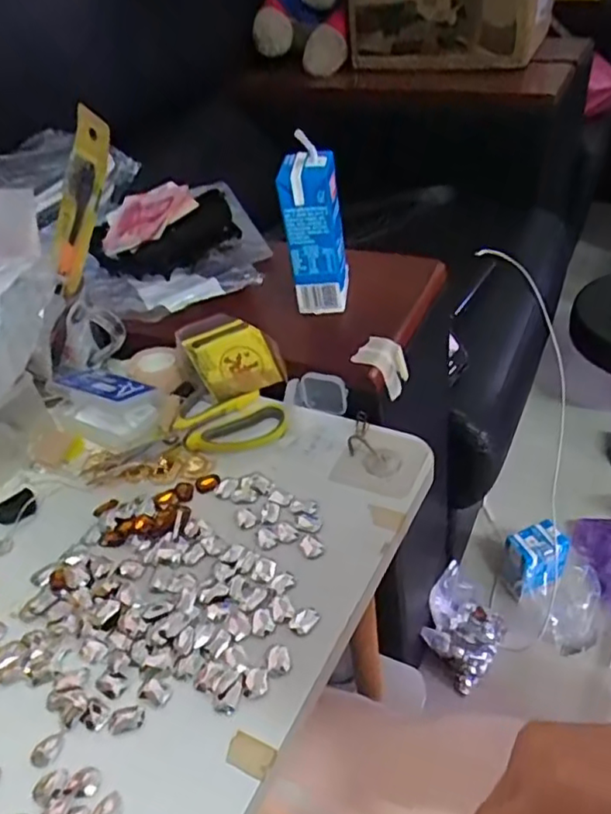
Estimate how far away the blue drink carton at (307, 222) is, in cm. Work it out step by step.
Edges: (299, 129), (322, 314)
Real size across the line of sight ≈ 14.6 cm
Size in pixels = √((322 − 299)² + (314 − 129)²) = 186 px
Focal length ≈ 610 px
Depth = focal length × real size / size in pixels = 610 × 14.6 / 186 = 47.9 cm
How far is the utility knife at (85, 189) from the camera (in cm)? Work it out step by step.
Edges: (97, 115), (63, 296)
Real size across the line of sight ≈ 13.2 cm
Size in pixels = √((97 − 63)² + (296 − 115)²) = 184 px
Depth = focal length × real size / size in pixels = 610 × 13.2 / 184 = 43.8 cm
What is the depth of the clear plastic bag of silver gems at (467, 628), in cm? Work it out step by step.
Edges: (452, 561), (466, 695)
Real size across the line of sight ≈ 18.8 cm
Size in pixels = √((466 − 452)² + (695 − 561)²) = 135 px
Depth = focal length × real size / size in pixels = 610 × 18.8 / 135 = 84.9 cm
